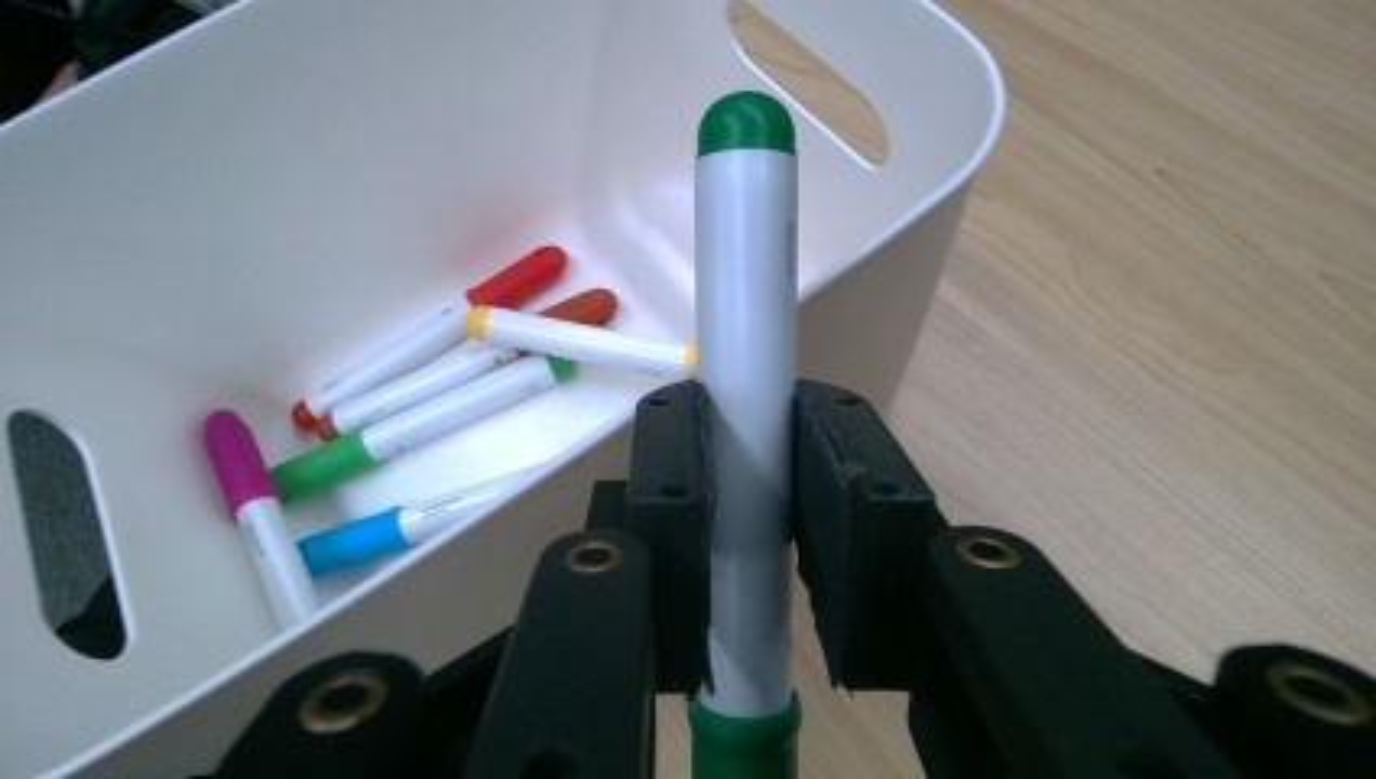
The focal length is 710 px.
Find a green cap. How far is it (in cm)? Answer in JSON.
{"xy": [748, 121], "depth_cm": 9.7}
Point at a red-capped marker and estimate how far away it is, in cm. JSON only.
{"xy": [527, 277], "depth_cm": 30.8}
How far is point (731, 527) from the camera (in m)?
0.099
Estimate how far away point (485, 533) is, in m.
0.131
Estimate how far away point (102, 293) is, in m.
0.230
